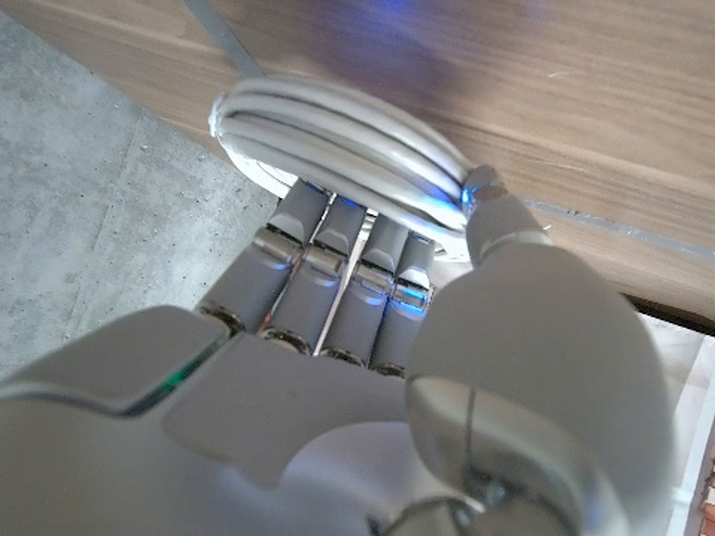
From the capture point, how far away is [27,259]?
0.367 m

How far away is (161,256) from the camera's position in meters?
0.511

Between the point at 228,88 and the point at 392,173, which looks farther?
the point at 228,88

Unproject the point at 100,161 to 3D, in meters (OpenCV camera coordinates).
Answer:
(-0.272, -0.106, 0.398)

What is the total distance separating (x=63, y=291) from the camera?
405 millimetres

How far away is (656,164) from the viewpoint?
142 mm

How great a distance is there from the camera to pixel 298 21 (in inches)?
6.07

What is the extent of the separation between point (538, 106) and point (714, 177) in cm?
8.9

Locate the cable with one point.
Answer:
(338, 134)

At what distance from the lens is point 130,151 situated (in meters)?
0.423

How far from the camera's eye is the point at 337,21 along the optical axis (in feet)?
0.470

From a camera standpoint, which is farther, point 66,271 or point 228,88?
point 66,271

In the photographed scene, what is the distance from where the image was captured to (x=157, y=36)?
8.91 inches

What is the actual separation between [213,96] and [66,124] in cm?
17.8

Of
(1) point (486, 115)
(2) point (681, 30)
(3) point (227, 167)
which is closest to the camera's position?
(2) point (681, 30)

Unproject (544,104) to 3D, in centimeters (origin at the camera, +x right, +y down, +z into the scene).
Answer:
(8.2, -6.6, 13.7)

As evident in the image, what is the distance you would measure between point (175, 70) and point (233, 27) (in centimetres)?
11.3

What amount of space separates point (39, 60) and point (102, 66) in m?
0.051
